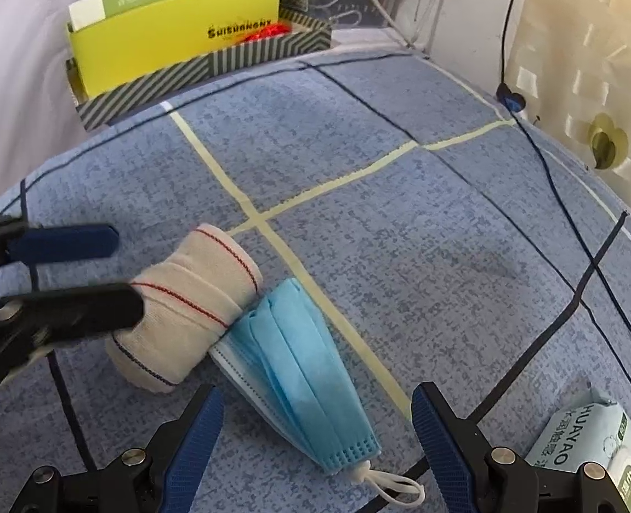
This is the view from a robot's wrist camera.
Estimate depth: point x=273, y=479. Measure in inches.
5.0 inches
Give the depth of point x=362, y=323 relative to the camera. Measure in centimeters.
17.6 centimeters
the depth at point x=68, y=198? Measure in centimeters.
21.1 centimeters
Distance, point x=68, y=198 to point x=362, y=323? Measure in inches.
9.3 inches
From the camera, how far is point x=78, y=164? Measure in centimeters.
23.2 centimeters
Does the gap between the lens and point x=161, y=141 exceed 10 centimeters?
Yes
